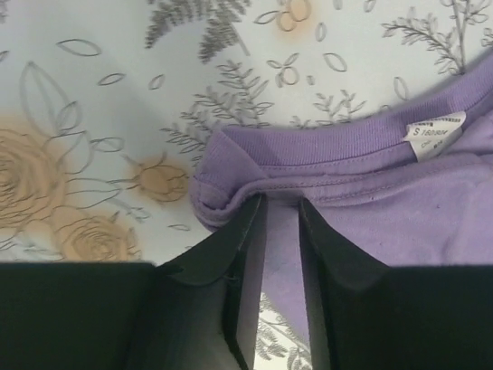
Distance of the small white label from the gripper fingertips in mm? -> 74
